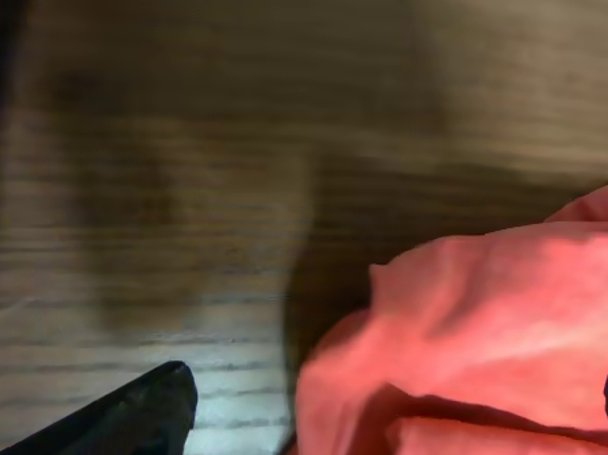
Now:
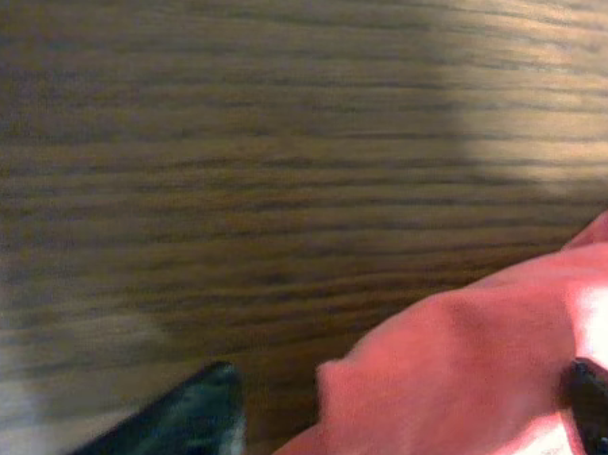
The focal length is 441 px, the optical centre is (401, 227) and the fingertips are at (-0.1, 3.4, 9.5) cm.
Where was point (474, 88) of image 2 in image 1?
[472, 100]
